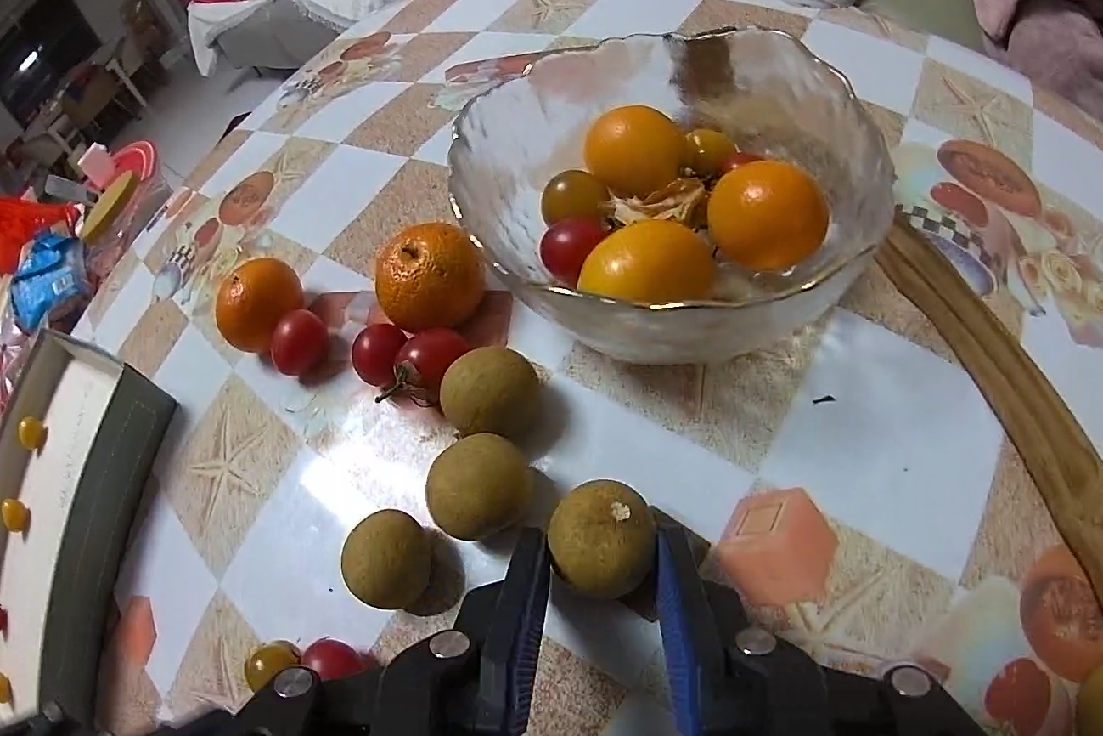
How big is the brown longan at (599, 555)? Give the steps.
True size ≈ 2.7 cm
Edges: (597, 598), (604, 480)
Size in the image = sqrt((604 - 597)^2 + (598 - 480)^2) = 118 px
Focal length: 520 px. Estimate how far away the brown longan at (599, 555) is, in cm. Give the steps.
Depth = focal length * true size / size in the image = 520 * 2.7 / 118 = 11.9 cm
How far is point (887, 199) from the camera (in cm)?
10.7
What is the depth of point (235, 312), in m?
0.159
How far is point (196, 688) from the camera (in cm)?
12.8
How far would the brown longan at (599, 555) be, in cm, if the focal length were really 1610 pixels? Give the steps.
Depth = focal length * true size / size in the image = 1610 * 2.7 / 118 = 36.8 cm
